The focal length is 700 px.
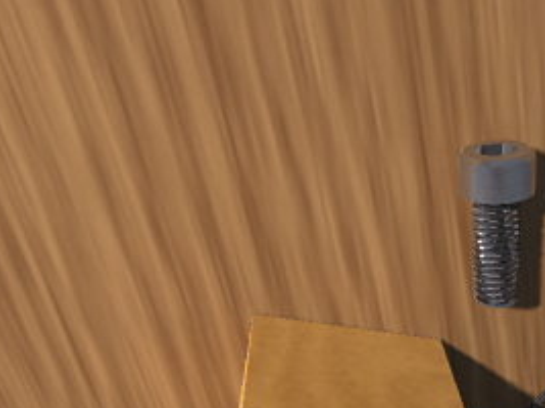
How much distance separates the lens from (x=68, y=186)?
18.4 cm

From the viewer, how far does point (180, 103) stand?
0.576ft

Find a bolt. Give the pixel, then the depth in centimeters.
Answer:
(543, 398), 19.8 centimeters

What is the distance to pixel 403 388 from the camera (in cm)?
17.0

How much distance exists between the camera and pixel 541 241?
7.27 inches

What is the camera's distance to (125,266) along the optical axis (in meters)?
0.192

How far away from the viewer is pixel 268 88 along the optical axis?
17.3cm
